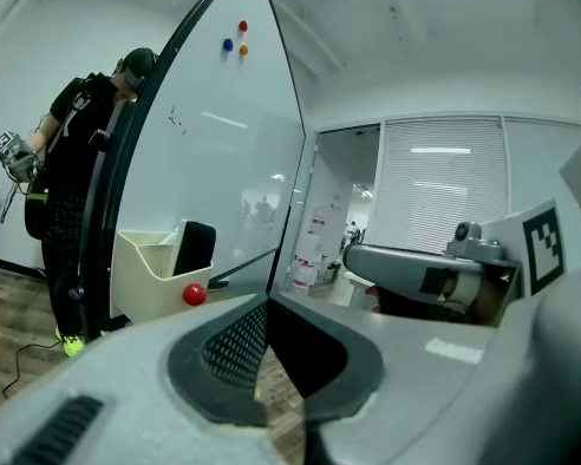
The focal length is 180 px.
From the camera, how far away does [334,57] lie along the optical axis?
196.3cm

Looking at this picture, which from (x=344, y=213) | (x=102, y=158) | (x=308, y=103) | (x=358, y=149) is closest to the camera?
(x=102, y=158)

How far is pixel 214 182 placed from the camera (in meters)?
0.365

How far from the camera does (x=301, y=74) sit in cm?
219.6

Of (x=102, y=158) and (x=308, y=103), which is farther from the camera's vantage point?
(x=308, y=103)

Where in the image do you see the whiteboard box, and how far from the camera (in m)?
(147, 276), 0.161 m

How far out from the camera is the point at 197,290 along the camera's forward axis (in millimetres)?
211

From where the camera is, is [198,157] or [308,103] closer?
[198,157]

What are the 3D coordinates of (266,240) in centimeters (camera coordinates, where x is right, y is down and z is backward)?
(-12.5, 4.2, -93.1)

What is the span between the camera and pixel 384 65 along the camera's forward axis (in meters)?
1.751

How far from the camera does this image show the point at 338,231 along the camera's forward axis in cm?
345.0

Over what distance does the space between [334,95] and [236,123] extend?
9.048ft

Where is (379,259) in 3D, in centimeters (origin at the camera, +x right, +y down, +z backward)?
(5.9, 1.8, -11.7)

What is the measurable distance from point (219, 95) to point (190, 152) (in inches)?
5.66

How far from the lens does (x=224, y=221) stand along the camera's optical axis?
464mm

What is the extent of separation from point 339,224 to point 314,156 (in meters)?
1.433

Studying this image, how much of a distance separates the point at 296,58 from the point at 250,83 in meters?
2.792

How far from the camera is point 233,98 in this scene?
0.327m
